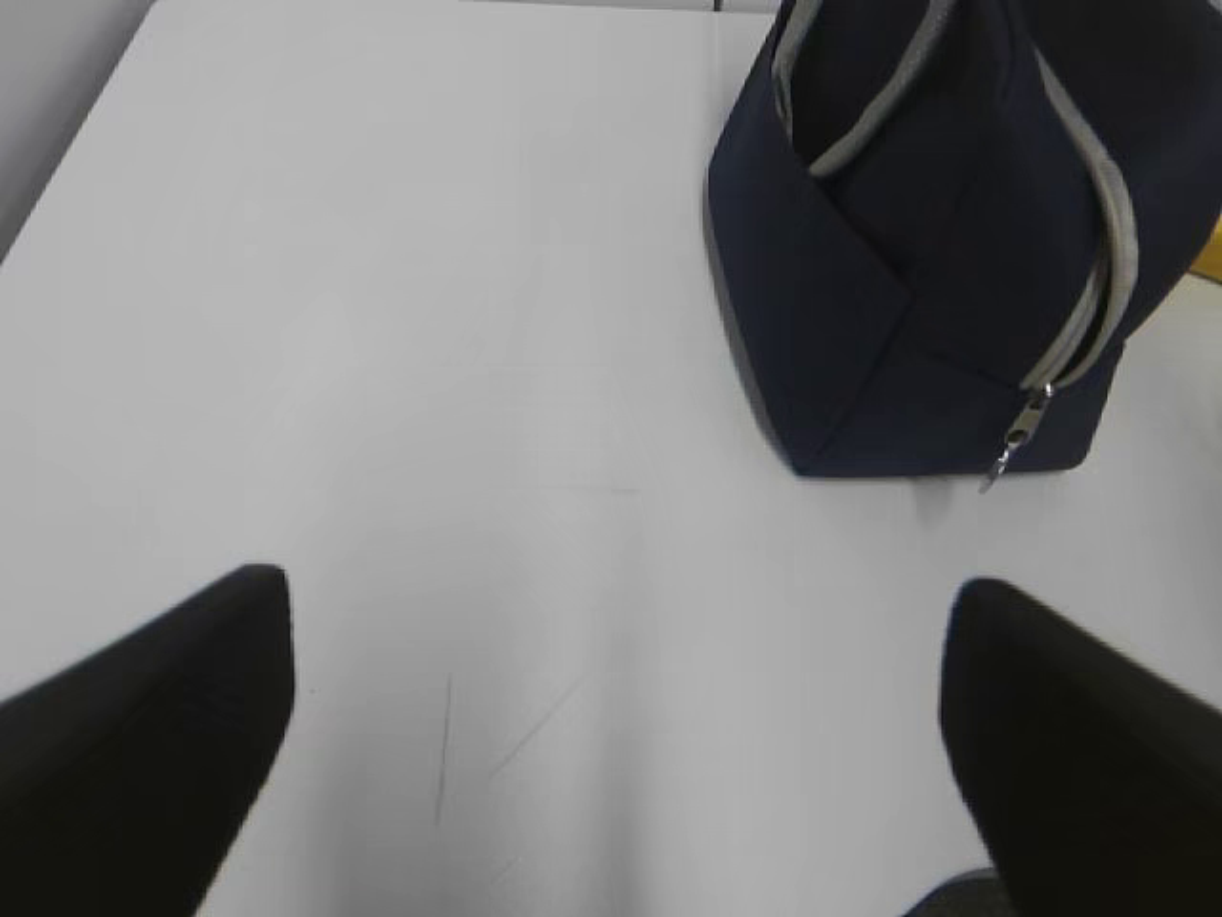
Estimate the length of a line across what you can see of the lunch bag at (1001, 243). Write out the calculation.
Real size ~ 19.3 cm
Endpoints: (705, 243), (1203, 243)
Size in the image = 1203 - 705 = 498 px
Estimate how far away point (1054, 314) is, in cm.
28.5
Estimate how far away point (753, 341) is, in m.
0.38
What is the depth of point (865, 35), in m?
0.31
